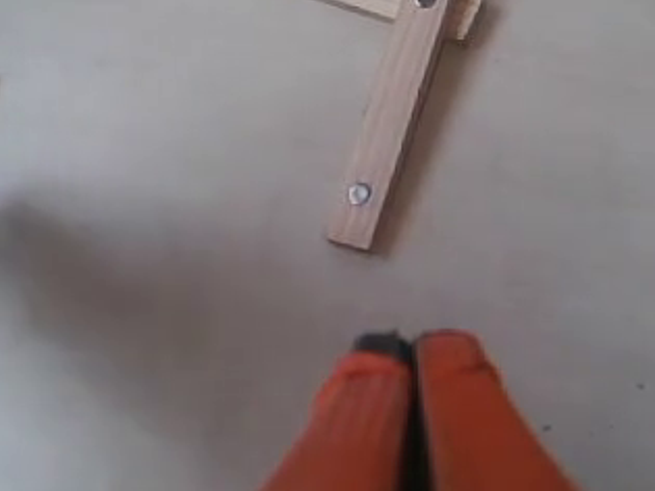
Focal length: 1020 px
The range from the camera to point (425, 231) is 340 mm.
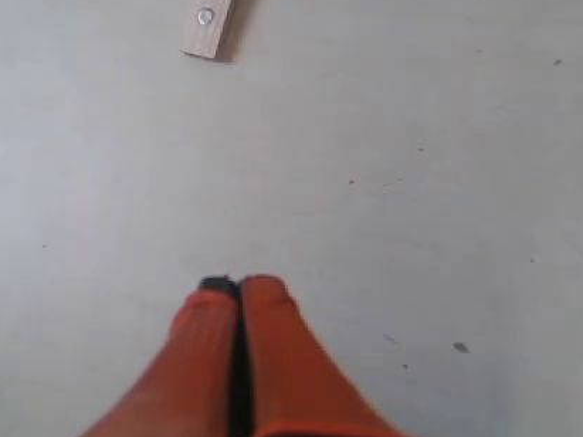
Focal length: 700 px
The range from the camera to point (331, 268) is 280 mm.
